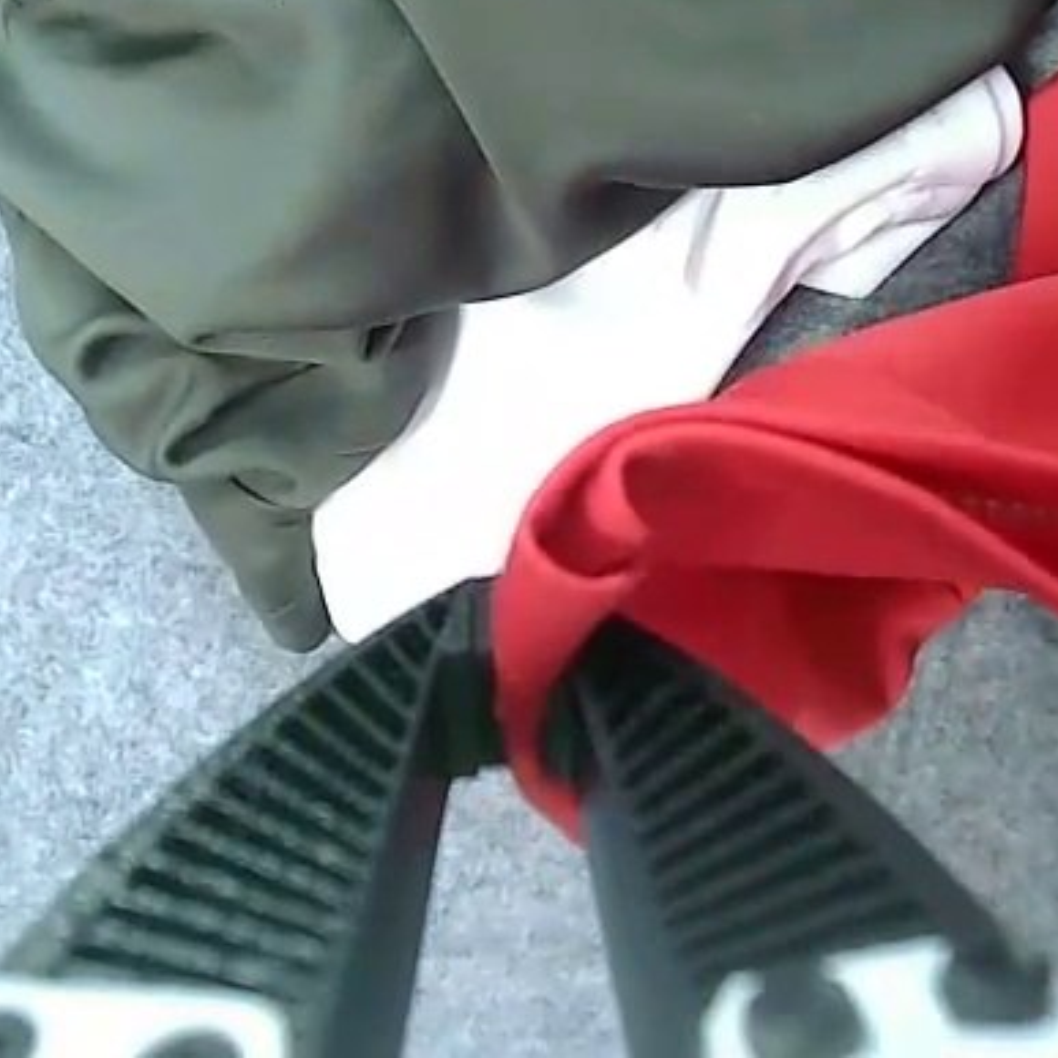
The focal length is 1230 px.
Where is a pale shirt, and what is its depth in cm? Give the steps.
Pixel: (534, 403)
Opposite edges: (318, 561), (875, 143)
Apparent size = sqrt((875 - 318)**2 + (561 - 143)**2) = 696 px
True size ~ 13.5 cm
Distance from the camera = focal length * true size / apparent size = 1230 * 13.5 / 696 = 23.9 cm
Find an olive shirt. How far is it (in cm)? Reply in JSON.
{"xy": [452, 23], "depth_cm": 19.4}
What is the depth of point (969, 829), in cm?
24.3
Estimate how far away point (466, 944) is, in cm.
26.7
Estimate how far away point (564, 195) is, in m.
0.202
